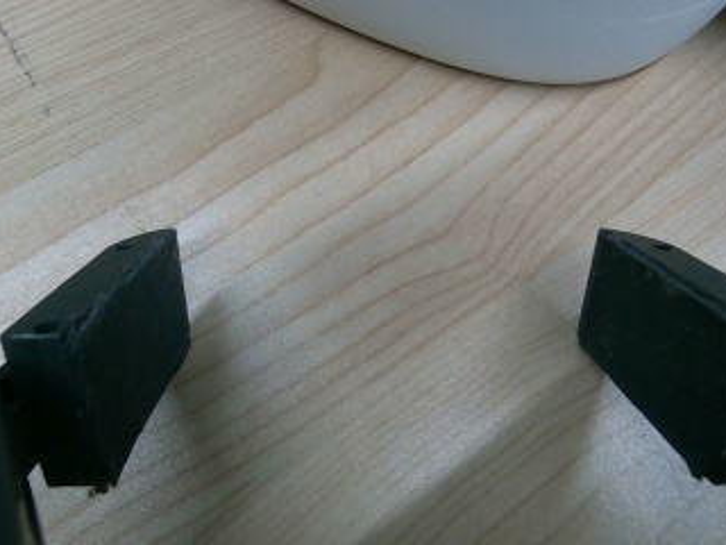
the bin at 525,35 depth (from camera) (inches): 4.4
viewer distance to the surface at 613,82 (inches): 5.1
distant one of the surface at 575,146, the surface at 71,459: surface at 575,146
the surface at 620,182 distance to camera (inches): 4.6
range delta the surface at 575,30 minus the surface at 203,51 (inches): -0.8
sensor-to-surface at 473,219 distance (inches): 4.4
